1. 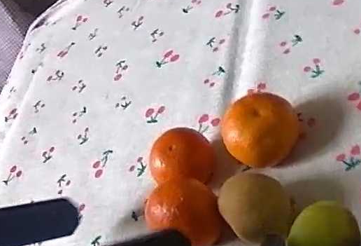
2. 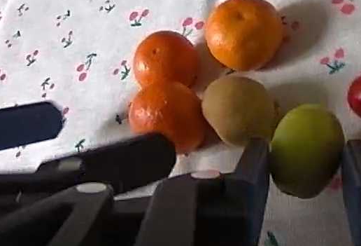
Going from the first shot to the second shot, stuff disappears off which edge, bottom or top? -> Top
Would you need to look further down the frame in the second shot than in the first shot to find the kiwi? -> No
